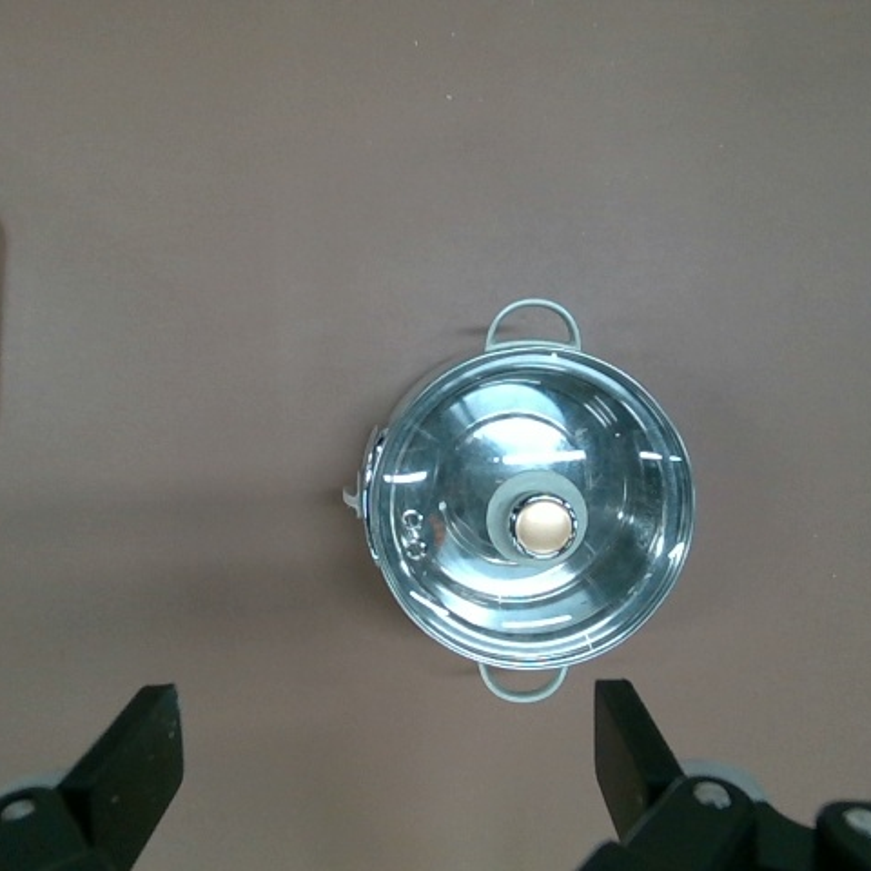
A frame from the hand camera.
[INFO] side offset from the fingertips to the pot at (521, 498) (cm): 7.2 to the right
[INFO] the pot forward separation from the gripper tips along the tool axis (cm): 31.0
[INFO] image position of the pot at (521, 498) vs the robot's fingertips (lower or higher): higher
